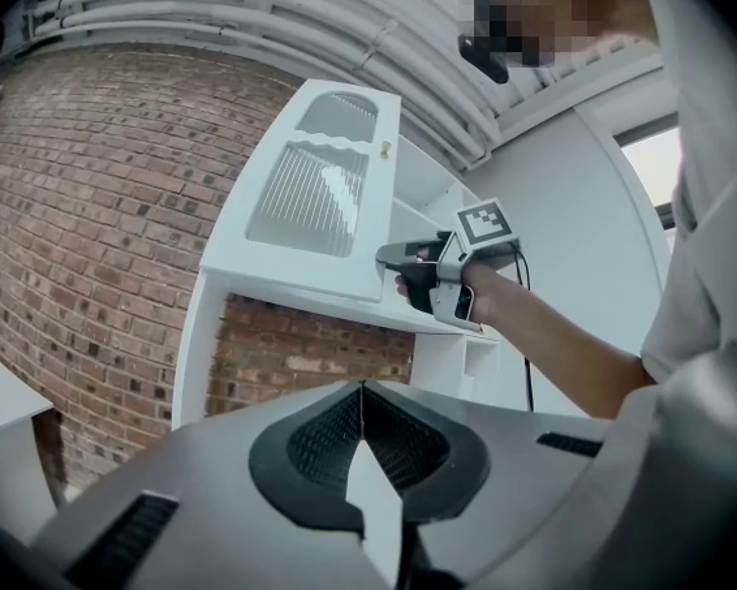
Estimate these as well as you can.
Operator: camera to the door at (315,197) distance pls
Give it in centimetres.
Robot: 37.1 centimetres
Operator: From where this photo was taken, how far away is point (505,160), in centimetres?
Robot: 116.7 centimetres
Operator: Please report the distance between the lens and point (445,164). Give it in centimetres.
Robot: 137.2 centimetres
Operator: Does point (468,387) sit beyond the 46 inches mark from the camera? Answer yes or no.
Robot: no
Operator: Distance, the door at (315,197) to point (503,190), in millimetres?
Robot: 1468 millimetres
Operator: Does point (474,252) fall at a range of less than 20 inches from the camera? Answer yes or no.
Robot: yes
